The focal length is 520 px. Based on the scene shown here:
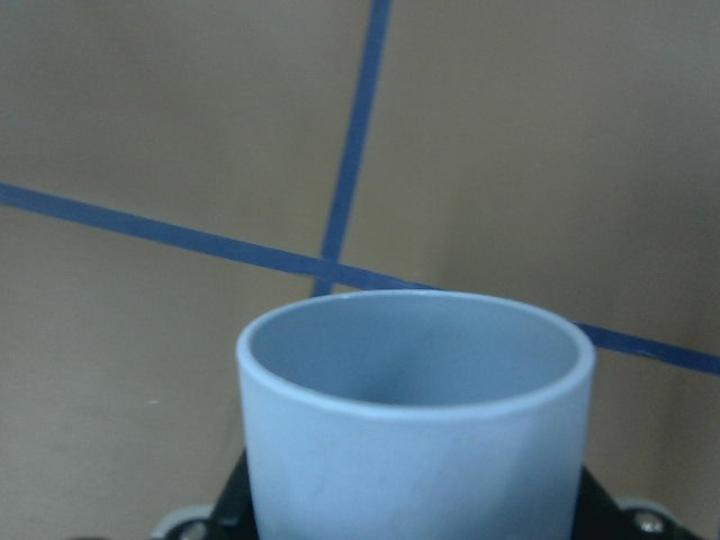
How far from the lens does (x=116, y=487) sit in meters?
0.245

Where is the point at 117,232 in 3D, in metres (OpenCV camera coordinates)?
(-0.116, -0.019, 0.249)

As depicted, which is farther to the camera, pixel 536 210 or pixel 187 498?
pixel 536 210

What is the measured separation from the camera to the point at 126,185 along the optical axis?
250 millimetres

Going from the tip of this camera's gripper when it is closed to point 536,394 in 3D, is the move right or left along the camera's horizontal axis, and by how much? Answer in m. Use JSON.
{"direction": "right", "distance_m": 0.048}

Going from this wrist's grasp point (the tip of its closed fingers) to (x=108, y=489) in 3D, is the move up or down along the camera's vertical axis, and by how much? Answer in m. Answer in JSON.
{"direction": "down", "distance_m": 0.045}

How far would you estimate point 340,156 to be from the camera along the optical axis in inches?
10.26

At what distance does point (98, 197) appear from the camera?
0.816ft

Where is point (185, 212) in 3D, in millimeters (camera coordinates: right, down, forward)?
(-85, -29, 252)

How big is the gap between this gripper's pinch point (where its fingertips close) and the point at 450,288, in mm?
118

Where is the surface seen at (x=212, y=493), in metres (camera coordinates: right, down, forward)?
(-0.071, 0.106, 0.249)

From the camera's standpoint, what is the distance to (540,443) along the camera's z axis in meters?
0.132

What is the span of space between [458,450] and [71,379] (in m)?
0.208

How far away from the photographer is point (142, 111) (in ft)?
0.825

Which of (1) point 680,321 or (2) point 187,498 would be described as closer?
(2) point 187,498

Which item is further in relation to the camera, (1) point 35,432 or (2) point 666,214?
(2) point 666,214

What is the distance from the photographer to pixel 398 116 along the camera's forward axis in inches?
10.37

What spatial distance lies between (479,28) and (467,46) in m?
0.012

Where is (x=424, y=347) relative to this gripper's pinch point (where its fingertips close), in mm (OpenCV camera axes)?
(10, -32, 22)

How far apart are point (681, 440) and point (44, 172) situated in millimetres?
347

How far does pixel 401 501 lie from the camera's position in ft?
0.348

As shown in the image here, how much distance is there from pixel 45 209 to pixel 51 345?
0.064 m

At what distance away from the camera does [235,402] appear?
9.90 inches

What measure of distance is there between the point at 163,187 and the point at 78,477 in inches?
5.61
